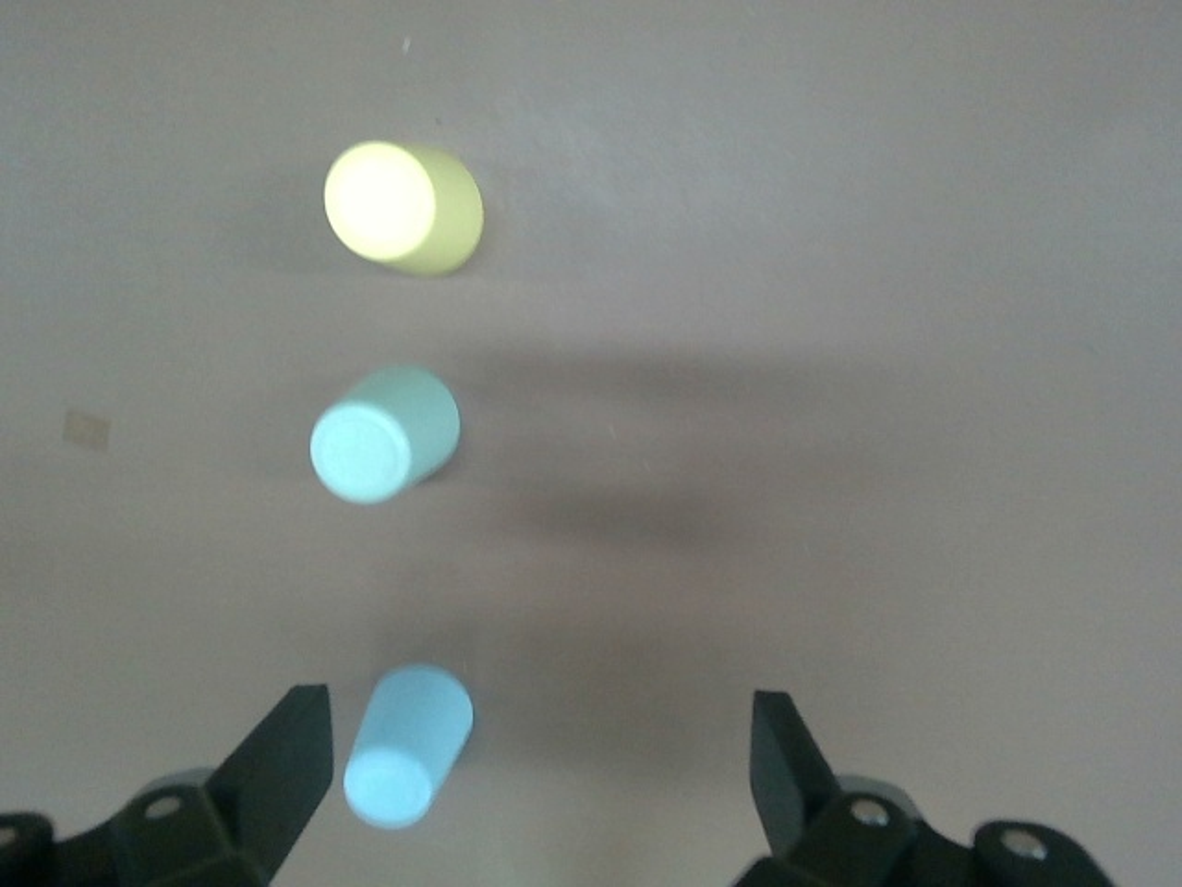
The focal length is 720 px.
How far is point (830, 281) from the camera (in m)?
0.439
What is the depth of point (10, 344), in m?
0.464
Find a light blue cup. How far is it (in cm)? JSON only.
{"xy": [409, 745], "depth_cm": 45.5}
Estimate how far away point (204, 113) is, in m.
0.425
